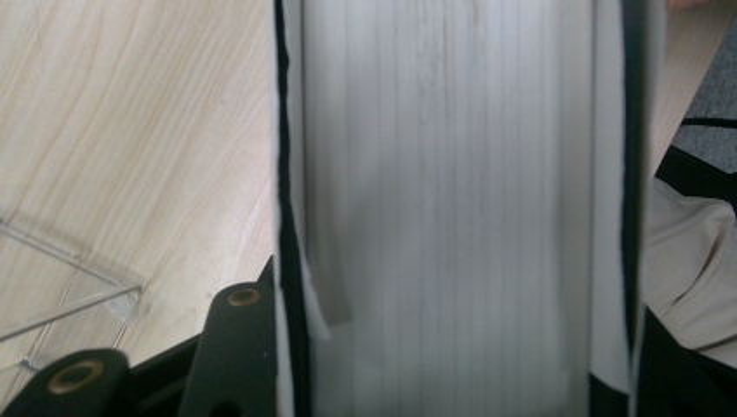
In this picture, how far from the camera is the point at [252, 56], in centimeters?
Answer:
24.9 centimeters
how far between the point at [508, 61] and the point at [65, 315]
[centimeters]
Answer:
30.7 centimeters
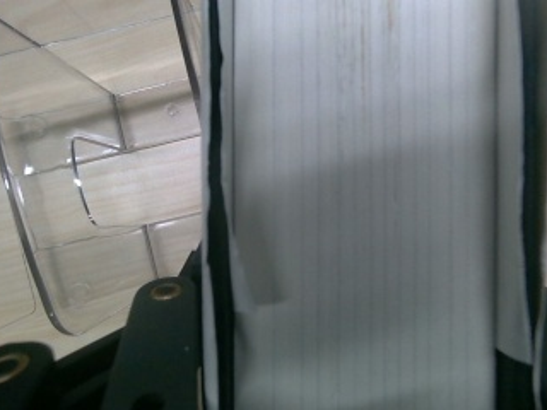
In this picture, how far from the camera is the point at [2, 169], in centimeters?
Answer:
14.7 centimeters
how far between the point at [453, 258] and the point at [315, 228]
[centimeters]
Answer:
2.6 centimeters
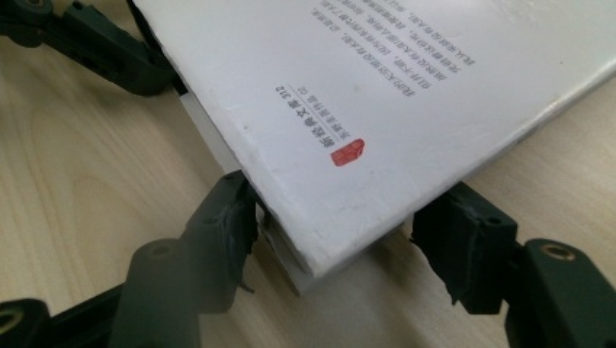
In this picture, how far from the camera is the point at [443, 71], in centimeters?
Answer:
7.8 centimeters
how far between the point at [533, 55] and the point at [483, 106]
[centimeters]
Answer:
2.3 centimeters
